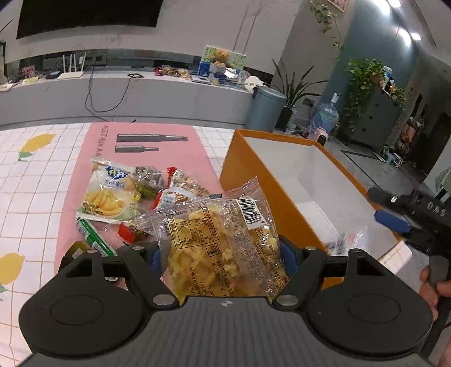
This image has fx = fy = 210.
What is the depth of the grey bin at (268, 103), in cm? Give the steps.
Physical size ≈ 22.8 cm
Opposite edges: (251, 105), (279, 116)
Size in the image = √((279 - 251)² + (116 - 105)²) = 30 px
Distance from the camera = focal length · physical size / size in the image = 210 · 22.8 / 30 = 159.6 cm
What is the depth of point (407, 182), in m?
2.448
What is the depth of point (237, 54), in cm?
150.5
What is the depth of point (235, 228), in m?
0.125
